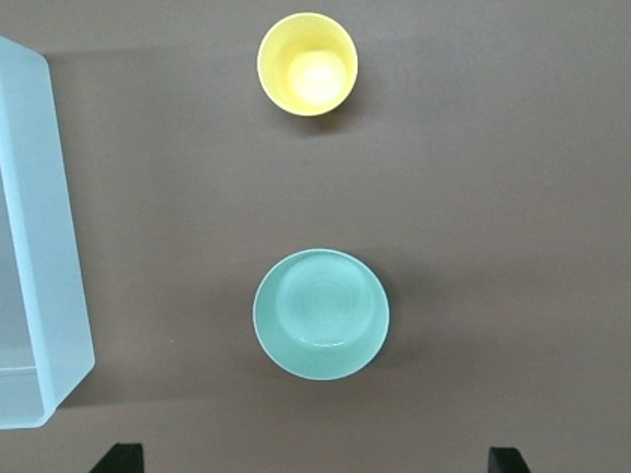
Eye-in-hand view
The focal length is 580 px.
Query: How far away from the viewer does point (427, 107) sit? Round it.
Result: 52 cm
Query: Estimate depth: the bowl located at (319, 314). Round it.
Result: 55 cm
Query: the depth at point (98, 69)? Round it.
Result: 54 cm
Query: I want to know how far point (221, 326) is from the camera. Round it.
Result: 57 cm
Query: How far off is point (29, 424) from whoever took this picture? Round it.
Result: 48 cm
